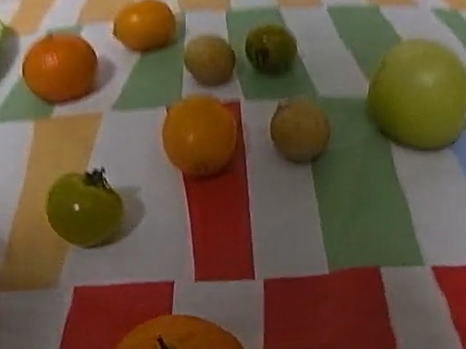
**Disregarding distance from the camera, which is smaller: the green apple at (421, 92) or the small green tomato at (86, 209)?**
the small green tomato

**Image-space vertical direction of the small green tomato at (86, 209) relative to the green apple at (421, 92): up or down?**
down

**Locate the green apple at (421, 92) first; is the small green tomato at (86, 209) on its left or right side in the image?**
left

